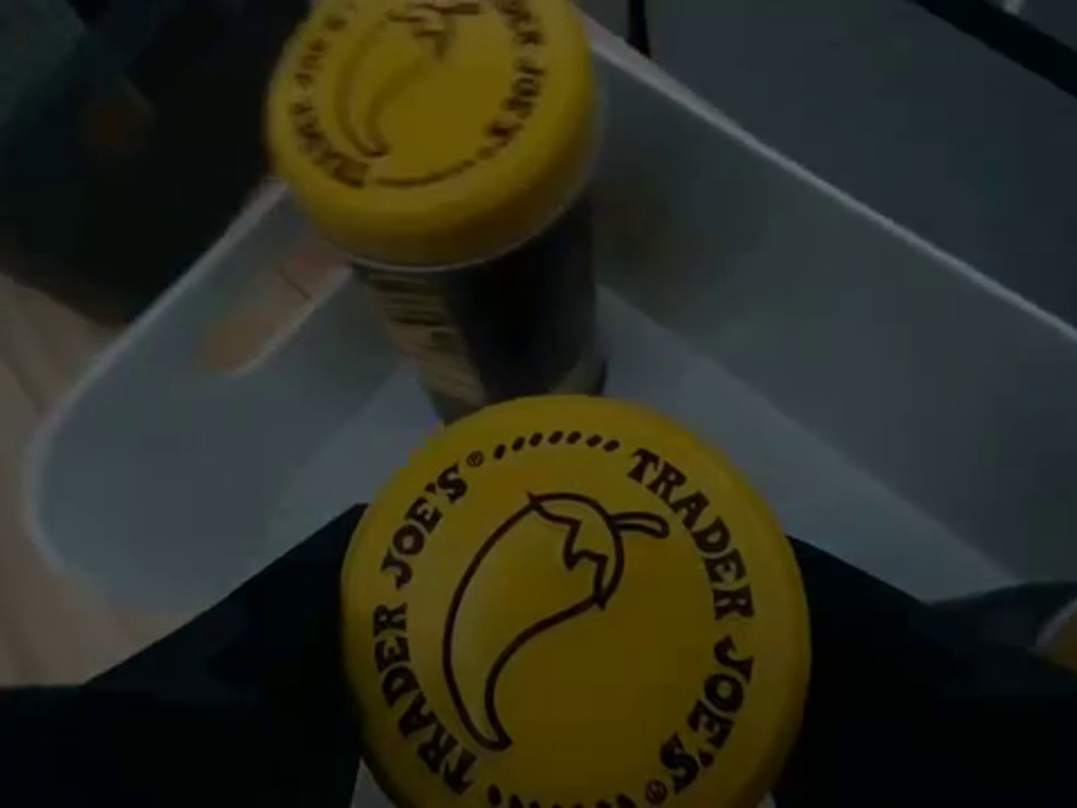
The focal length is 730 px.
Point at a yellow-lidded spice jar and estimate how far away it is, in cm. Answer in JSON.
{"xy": [431, 90], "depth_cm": 10.3}
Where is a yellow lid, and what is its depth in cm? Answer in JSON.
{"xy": [577, 620], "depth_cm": 7.2}
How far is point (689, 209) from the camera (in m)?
0.152
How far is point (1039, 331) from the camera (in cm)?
11.3
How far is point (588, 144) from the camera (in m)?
0.104
